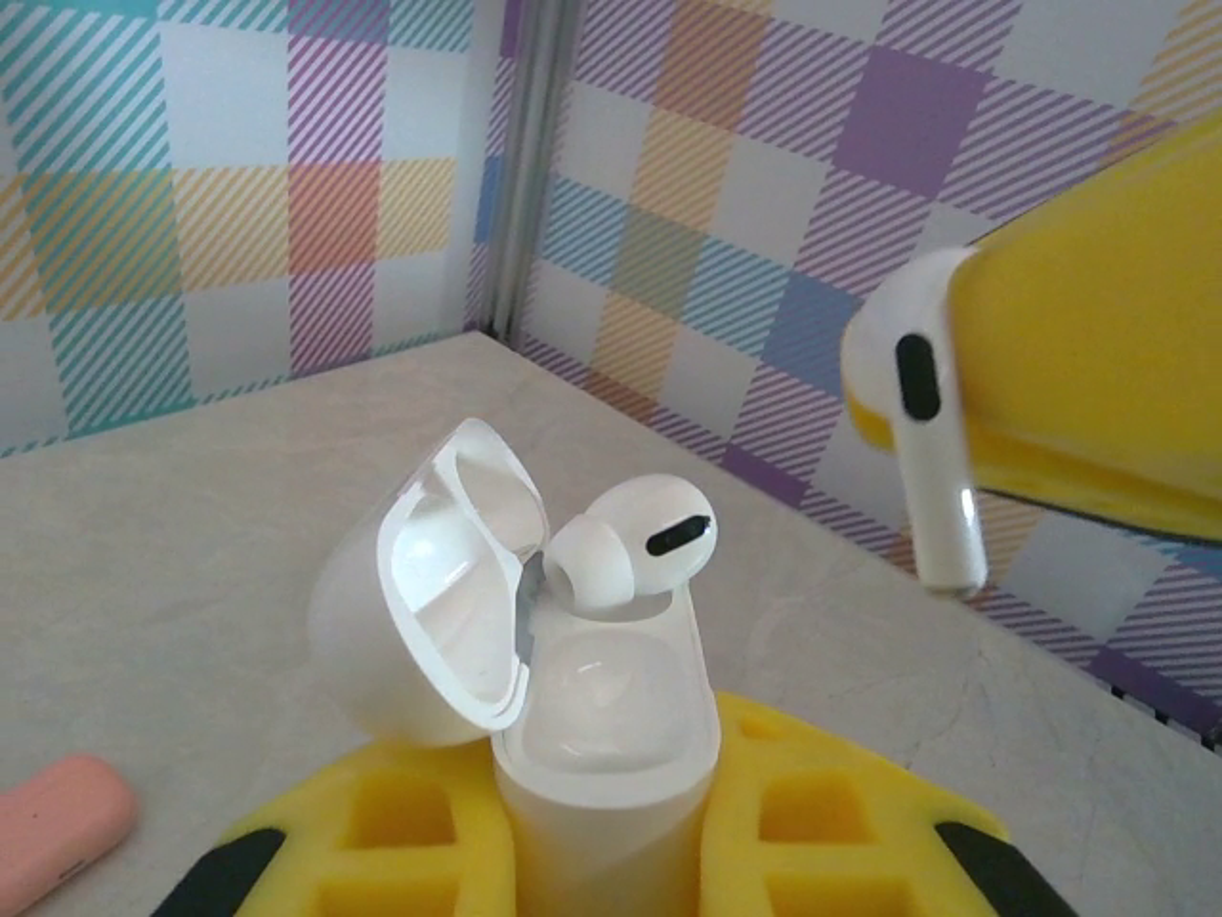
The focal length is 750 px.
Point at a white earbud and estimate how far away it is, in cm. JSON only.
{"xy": [642, 539], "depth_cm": 9.1}
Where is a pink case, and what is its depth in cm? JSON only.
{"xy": [69, 812], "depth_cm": 28.8}
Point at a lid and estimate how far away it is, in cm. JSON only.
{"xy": [417, 686], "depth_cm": 5.9}
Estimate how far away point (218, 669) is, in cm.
37.9
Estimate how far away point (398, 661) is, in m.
0.058
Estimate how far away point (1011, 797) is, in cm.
42.1
